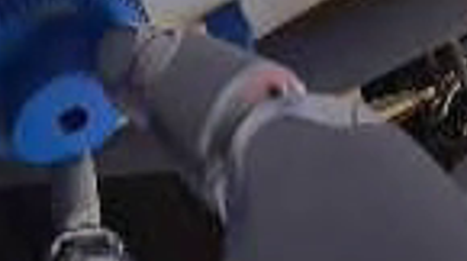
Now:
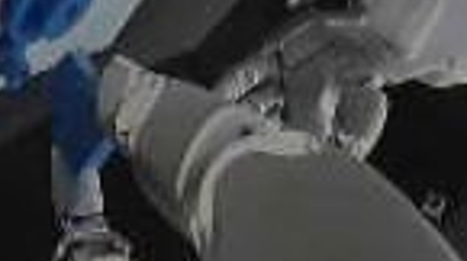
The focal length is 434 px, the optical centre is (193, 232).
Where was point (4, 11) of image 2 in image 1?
out of view
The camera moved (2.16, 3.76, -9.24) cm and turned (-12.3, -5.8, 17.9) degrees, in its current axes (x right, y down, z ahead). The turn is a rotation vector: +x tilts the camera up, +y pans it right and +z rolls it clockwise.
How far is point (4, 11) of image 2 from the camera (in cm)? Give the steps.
In image 1: out of view, so can't triangulate
Estimated depth ≈ 19.4 cm
